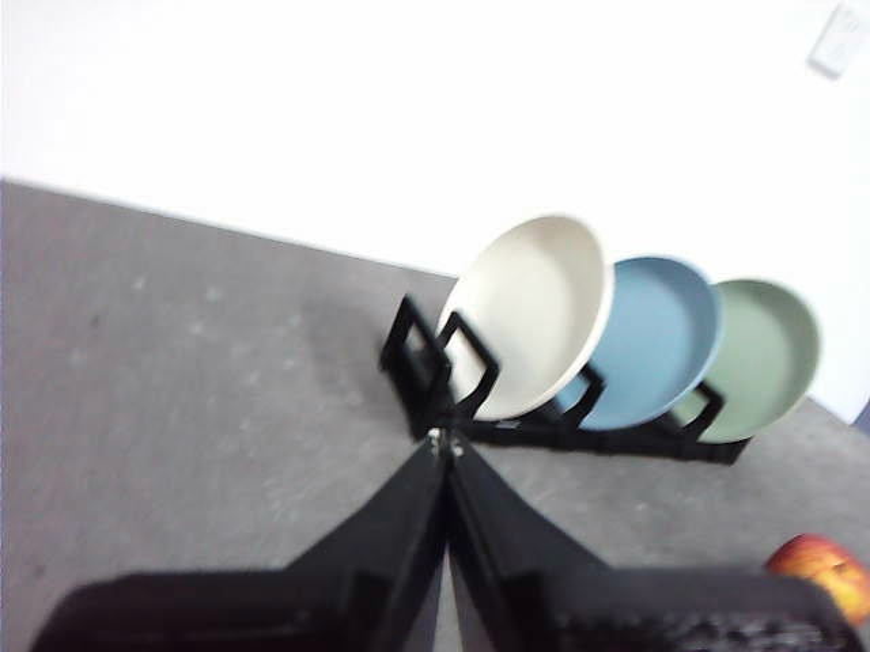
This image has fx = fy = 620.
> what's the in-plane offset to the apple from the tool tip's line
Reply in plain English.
Go 10.4 inches to the right and 9.5 inches down.
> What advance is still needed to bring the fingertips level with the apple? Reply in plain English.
9.7 inches along the approach axis.
